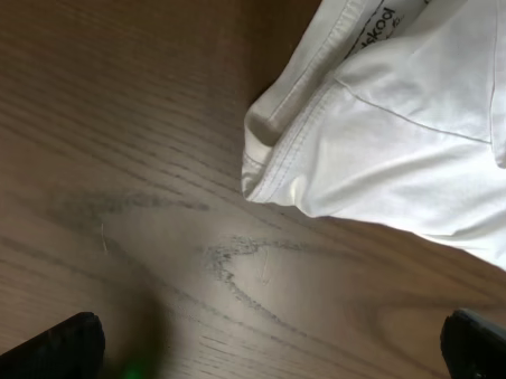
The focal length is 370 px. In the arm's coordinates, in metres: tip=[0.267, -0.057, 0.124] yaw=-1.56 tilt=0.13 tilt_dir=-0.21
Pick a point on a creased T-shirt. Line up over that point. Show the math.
Creased T-shirt: pixel (439, 119)
Spot straight below the gripper: (265, 189)
Gap right in the image ≈ 0.094 m
Gap up in the image ≈ 0.042 m
Image right, in the arm's axes = (cos(yaw), sin(yaw)) = (cos(-1.56), sin(-1.56)) = (0.011, -1.000)
Image up, in the arm's axes = (-sin(yaw), cos(yaw)) = (1.000, 0.011)
Move = gap right × image right + gap up × image up = 0.094 × (0.011, -1.000) + 0.042 × (1.000, 0.011) = (0.043, -0.094) m
Goal = tip + move = (0.267, -0.057) + (0.043, -0.094) = (0.310, -0.151) m
Length of the move = √(0.043² + (-0.094)²) = 0.103 m
Lined up to begin with (within 0.02 m)? 0.103 ≥ 0.02, so no
